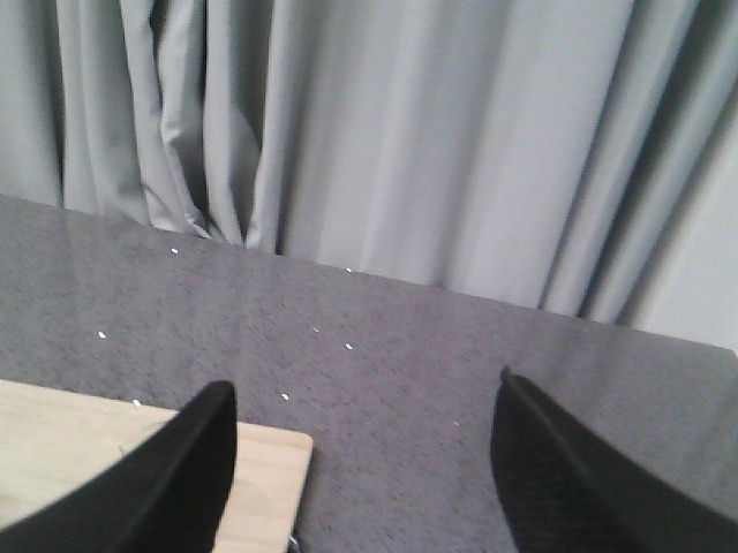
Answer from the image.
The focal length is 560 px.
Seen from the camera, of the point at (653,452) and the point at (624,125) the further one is the point at (624,125).
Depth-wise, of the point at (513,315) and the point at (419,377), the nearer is the point at (419,377).
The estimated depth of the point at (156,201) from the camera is 73 cm.
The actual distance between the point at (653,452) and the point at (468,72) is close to 42 cm.
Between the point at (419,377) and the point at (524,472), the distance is 46 cm.
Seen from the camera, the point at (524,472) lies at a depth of 10 cm.
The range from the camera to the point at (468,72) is 61 cm.
